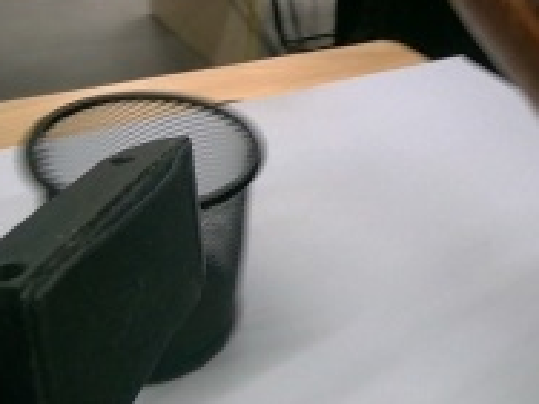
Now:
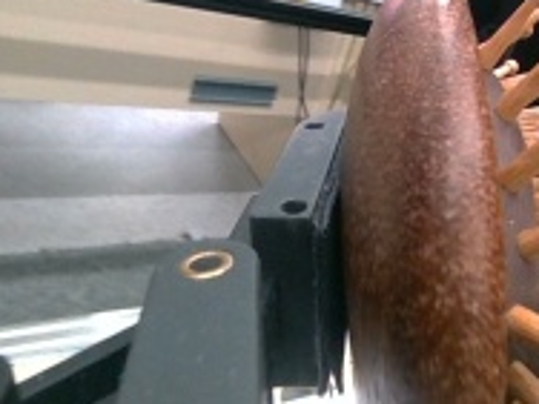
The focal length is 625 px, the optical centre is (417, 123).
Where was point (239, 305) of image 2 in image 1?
on the gripper
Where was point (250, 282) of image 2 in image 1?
on the gripper
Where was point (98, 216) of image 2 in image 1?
hidden
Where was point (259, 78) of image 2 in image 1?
out of view
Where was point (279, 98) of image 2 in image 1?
out of view
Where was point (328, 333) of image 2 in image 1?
on the gripper
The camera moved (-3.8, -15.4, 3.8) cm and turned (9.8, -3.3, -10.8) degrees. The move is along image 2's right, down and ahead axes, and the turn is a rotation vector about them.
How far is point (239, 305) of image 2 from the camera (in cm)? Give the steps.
In image 1: it moves with the camera, so can't triangulate
Estimated depth ≈ 6.6 cm
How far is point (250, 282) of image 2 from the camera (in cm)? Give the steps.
In image 1: it moves with the camera, so can't triangulate
Estimated depth ≈ 7.0 cm
